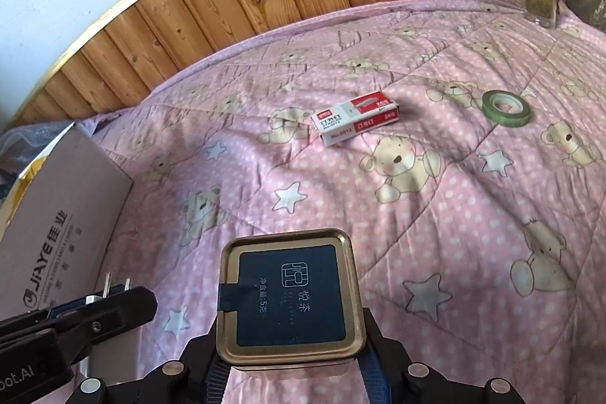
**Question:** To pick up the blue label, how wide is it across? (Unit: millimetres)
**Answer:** 34 millimeters.

